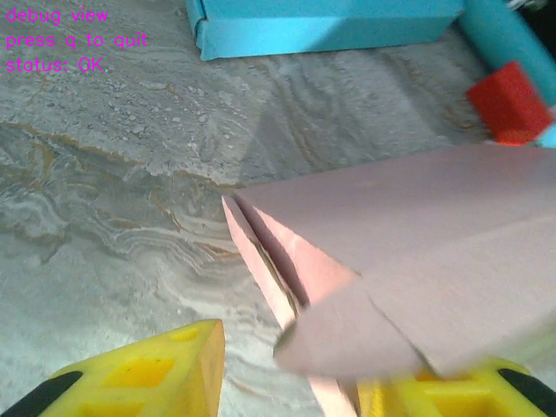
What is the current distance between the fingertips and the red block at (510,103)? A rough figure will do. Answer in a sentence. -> The distance separating the red block at (510,103) from the fingertips is 0.27 meters.
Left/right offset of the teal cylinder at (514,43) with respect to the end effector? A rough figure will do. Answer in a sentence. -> The horizontal offset in the image from the tool tip to the teal cylinder at (514,43) is 0.18 meters right.
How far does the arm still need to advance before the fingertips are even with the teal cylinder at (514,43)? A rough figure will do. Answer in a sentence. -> In the gripper's forward direction, the gap from the tips to the teal cylinder at (514,43) measures 0.23 meters.
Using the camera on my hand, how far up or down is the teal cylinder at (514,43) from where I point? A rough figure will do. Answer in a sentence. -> For the arm to point straight at the teal cylinder at (514,43), its up/down shift in the gripper's own frame is 0.07 meters up.
